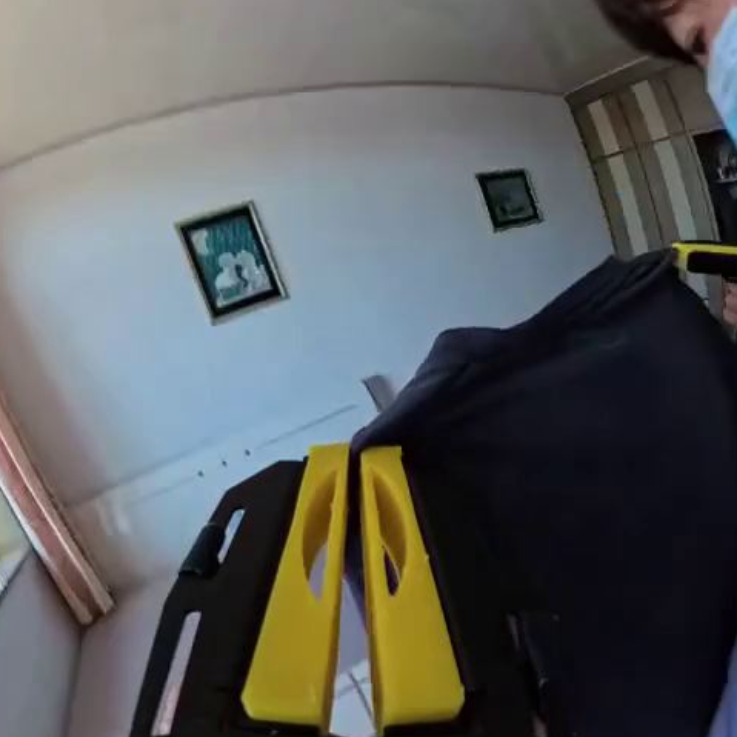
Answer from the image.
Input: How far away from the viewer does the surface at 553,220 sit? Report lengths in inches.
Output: 140.6 inches
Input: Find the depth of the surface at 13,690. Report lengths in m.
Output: 0.841 metres
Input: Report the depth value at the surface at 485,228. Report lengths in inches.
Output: 126.1 inches
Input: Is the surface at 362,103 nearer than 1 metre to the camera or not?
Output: No
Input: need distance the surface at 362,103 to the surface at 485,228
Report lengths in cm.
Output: 126.6 centimetres
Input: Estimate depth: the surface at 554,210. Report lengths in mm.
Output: 3585 millimetres
